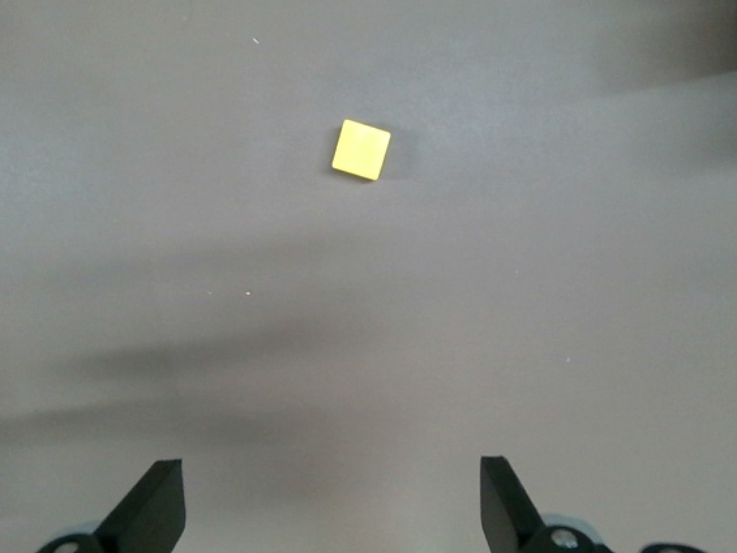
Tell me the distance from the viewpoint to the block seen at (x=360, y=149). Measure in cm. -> Roughly 51.5 centimeters
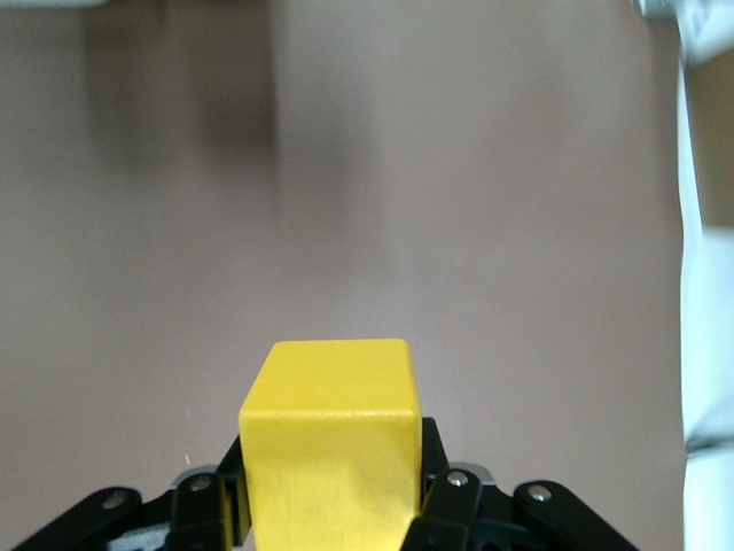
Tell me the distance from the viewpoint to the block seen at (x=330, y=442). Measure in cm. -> Roughly 11.6 centimeters
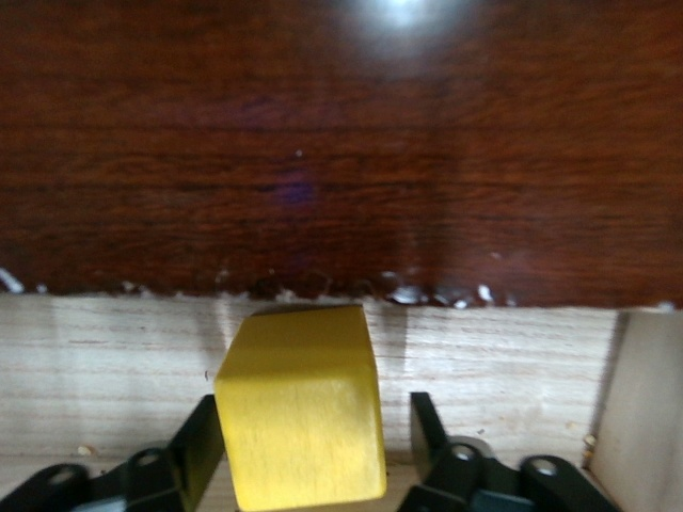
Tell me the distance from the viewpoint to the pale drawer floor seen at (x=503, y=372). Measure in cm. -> Roughly 17.5 centimeters
